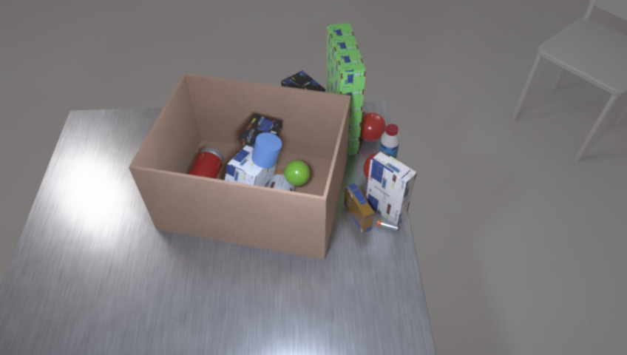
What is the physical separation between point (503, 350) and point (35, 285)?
1620mm

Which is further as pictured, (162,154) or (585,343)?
(585,343)

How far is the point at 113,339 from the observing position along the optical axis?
99.9 cm

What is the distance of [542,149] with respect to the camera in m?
2.573

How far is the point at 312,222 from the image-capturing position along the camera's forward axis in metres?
1.012

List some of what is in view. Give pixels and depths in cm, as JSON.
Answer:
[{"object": "bottle", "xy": [390, 140], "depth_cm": 122.6}, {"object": "box", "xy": [346, 75], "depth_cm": 110.6}, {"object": "cylinder", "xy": [266, 150], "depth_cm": 104.1}, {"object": "battery", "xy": [387, 225], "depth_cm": 115.4}]

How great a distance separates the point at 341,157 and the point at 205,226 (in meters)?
0.342

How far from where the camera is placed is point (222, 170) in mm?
1277

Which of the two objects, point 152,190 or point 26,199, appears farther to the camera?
point 26,199

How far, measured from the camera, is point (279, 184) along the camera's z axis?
1.163 metres

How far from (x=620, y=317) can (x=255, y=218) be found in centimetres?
170.9

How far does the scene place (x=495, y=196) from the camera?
2383 millimetres

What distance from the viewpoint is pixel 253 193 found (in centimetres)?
97.6

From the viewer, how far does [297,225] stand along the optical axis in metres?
1.029

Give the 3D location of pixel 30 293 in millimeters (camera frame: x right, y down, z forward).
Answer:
(-601, 246, 1065)

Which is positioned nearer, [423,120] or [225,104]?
[225,104]

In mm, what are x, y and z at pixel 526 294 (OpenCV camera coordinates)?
(872, 481, 2058)

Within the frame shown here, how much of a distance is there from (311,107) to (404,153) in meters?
1.466
